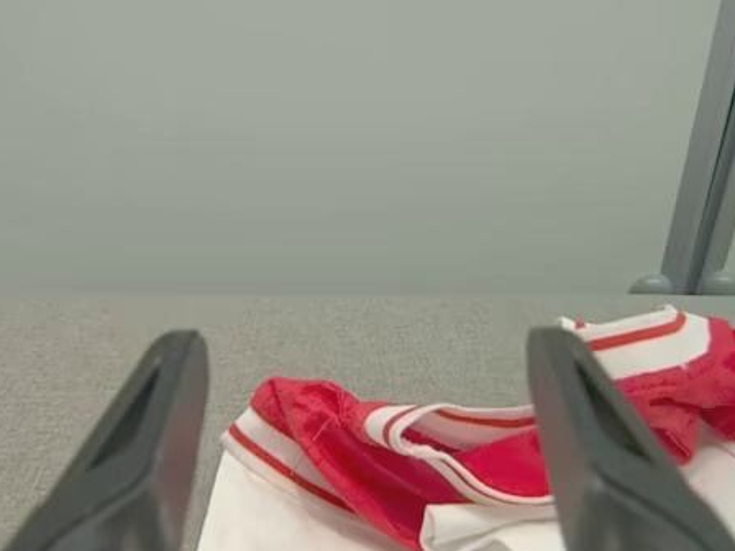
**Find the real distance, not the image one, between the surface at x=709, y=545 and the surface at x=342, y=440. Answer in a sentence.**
As the crow flies, the surface at x=709, y=545 to the surface at x=342, y=440 is 8 inches.

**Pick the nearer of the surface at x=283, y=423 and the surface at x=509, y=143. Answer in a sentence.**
The surface at x=283, y=423 and the surface at x=509, y=143 differ in depth, and the closer of them is the surface at x=283, y=423.

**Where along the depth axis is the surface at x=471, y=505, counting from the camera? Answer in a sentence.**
The surface at x=471, y=505 lies at roughly 10 inches from the camera.

